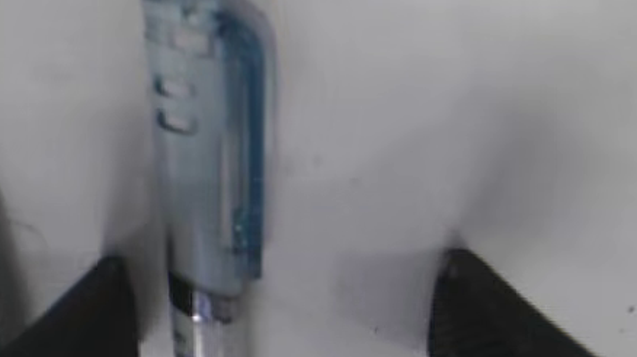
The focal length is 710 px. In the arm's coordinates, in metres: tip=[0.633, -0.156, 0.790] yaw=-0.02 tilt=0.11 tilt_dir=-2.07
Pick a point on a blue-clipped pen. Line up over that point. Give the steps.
Blue-clipped pen: pixel (204, 243)
Going straight down, the gripper lands at: (279, 275)
Offset right in the picture ≈ -0.011 m
Offset up in the picture ≈ 0.015 m
Picture right, in the arm's axes = (cos(yaw), sin(yaw)) = (cos(-0.02), sin(-0.02)) = (1.000, -0.020)
Picture up, in the arm's axes = (-sin(yaw), cos(yaw)) = (0.020, 1.000)
Move = offset right × picture right + offset up × picture up = -0.011 × (1.000, -0.020) + 0.015 × (0.020, 1.000) = (-0.011, 0.015) m
Goal = tip + move = (0.633, -0.156) + (-0.011, 0.015) = (0.622, -0.141) m
Length of the move = √((-0.011)² + 0.015²) = 0.019 m
Lined up to begin with (within 0.02 m)? 0.019 < 0.02, so yes
